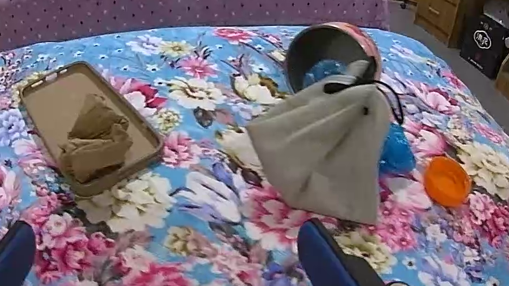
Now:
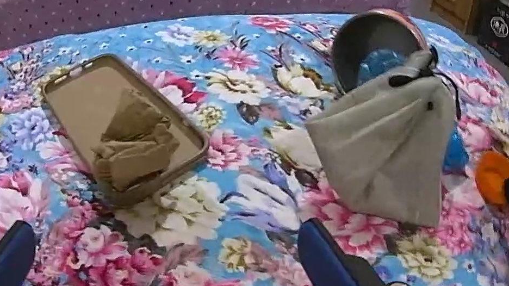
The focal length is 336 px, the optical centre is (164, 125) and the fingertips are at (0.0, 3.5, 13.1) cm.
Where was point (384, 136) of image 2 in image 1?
[318, 138]
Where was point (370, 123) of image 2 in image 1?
[304, 126]
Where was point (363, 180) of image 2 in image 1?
[300, 179]
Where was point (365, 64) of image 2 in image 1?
[310, 74]
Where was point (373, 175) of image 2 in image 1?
[310, 174]
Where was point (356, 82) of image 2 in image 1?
[300, 89]
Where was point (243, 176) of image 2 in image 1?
[192, 173]
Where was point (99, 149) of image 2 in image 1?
[64, 145]
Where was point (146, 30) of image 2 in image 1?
[118, 39]
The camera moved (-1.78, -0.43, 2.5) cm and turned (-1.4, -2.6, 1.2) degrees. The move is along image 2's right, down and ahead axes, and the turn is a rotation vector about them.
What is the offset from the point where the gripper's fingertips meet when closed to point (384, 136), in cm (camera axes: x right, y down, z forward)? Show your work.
Match in image 1: (318, 138)
Lens distortion: too large to triangulate
Depth by eye: about 14.2 cm
Right of the camera: about 11.0 cm
Down from the camera: about 0.6 cm
Offset = (right, down, depth) - fingertips = (11.0, 0.6, 14.2) - (0.0, 3.5, 13.1) = (11.0, -2.9, 1.1) cm
Would closing now pinch that exact spot? no
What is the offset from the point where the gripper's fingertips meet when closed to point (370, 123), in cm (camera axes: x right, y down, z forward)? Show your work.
Match in image 1: (304, 126)
Lens distortion: too large to triangulate
Depth by eye: about 14.5 cm
Right of the camera: about 10.3 cm
Down from the camera: about -0.1 cm
Offset = (right, down, depth) - fingertips = (10.3, -0.1, 14.5) - (0.0, 3.5, 13.1) = (10.3, -3.6, 1.4) cm
Would closing now pinch that exact spot? no
